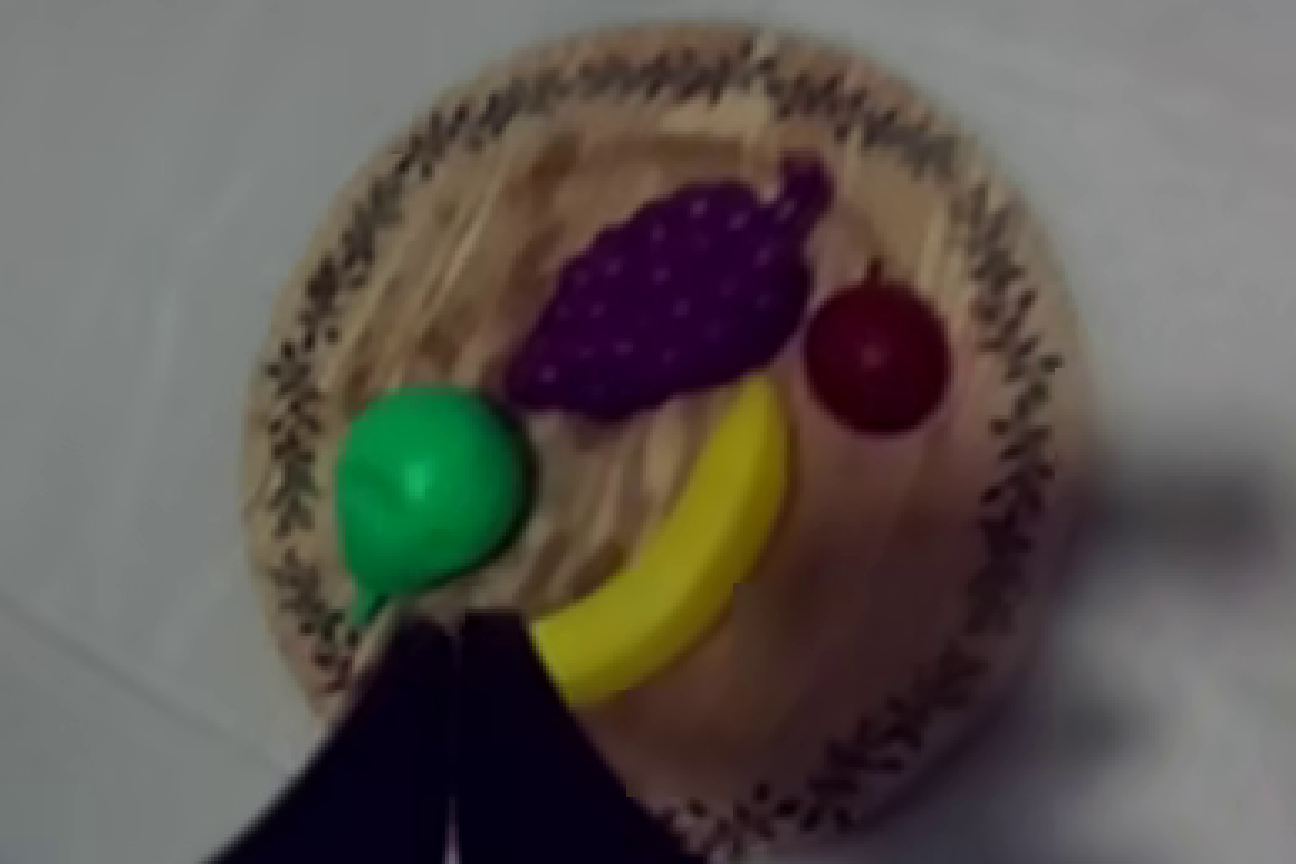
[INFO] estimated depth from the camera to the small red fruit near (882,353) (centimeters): 38.9
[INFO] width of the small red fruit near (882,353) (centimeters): 4.9
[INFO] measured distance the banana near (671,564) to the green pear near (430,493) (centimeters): 8.3
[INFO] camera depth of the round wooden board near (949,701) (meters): 0.381
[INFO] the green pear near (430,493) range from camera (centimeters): 42.9
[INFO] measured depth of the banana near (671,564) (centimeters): 40.2
